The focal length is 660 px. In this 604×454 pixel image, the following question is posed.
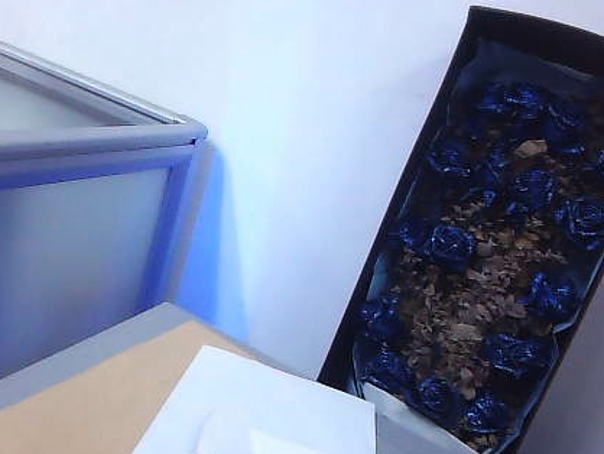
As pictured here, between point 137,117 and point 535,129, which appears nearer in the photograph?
point 535,129

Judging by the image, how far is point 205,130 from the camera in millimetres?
853

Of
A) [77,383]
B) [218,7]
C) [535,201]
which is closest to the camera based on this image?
[77,383]

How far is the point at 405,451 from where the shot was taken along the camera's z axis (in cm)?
49.0

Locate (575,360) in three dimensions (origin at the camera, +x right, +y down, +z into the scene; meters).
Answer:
(0.313, 0.153, 0.761)

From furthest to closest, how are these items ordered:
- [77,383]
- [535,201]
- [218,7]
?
[218,7], [535,201], [77,383]

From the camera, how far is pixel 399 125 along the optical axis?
79.1 cm

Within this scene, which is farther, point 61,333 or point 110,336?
point 61,333

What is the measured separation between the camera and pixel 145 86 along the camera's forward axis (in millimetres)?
921

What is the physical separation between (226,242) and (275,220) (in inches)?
3.34

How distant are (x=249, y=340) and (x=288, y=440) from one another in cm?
48.0

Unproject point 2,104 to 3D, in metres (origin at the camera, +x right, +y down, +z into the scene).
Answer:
(-0.447, -0.182, 0.977)

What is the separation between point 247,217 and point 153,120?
0.178 metres

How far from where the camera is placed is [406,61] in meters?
0.777

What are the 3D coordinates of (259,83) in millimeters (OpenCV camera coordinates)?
(-55, -185, 852)

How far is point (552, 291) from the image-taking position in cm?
66.0

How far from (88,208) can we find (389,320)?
0.343 meters

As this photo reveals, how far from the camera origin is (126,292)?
0.851 metres

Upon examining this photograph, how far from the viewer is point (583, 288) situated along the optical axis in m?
0.645

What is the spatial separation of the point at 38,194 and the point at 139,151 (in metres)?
0.142

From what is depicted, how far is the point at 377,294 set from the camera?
2.305 feet

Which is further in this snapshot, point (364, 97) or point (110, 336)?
point (364, 97)

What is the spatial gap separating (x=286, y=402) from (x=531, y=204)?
1.107ft
